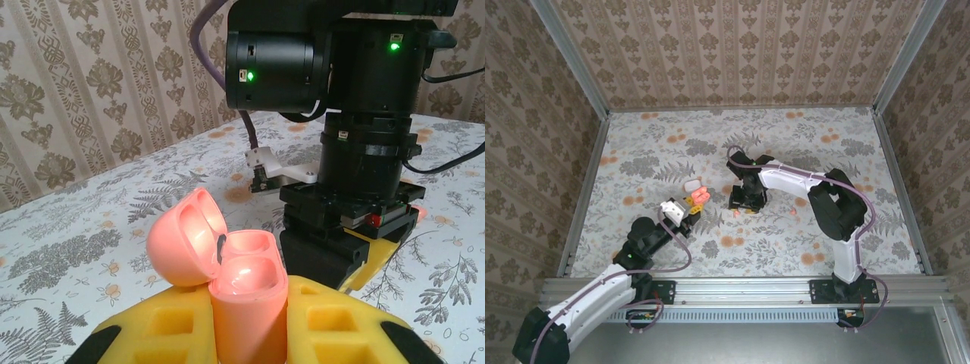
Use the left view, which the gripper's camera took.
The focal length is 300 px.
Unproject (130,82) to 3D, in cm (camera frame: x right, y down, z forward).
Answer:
(-23.1, -20.2, 59.4)

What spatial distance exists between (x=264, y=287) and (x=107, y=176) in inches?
21.39

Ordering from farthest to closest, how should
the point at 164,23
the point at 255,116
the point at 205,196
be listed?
the point at 255,116 → the point at 164,23 → the point at 205,196

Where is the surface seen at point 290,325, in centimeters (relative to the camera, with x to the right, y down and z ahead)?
(1.0, 3.1, 6.3)

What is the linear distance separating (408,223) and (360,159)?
0.070m

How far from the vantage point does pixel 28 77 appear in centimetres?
48.3

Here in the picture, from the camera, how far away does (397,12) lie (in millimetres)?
150

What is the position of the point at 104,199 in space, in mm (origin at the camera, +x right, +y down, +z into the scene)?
(-231, 28, 482)

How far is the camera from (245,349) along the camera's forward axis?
71 millimetres

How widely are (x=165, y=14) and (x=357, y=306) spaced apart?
676mm

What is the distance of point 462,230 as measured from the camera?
0.338 meters

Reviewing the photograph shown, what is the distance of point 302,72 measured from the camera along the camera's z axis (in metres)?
0.178

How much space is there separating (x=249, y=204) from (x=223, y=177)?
98mm

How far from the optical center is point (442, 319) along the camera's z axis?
0.820 ft

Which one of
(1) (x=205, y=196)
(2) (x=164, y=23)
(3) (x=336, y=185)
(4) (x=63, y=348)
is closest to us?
(1) (x=205, y=196)

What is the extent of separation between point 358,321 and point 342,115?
15.6 cm

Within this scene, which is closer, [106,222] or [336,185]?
[336,185]

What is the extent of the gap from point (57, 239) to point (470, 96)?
818 mm

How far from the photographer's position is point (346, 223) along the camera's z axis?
0.180m

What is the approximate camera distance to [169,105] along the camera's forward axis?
0.667 meters

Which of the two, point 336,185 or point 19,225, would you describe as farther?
point 19,225

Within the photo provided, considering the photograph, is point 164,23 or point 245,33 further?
point 164,23

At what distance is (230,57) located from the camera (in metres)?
0.176
